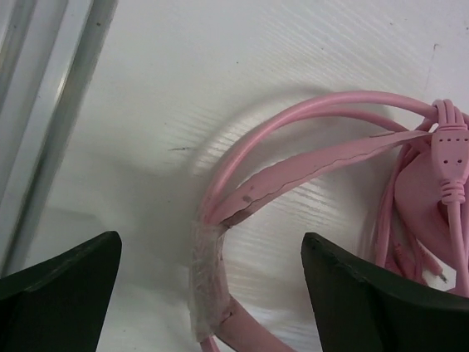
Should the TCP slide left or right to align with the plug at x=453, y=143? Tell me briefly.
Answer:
Looks like right.
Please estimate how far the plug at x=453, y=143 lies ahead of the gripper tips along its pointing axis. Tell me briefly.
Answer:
Something like 3.9cm.
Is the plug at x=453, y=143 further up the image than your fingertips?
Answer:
Yes.
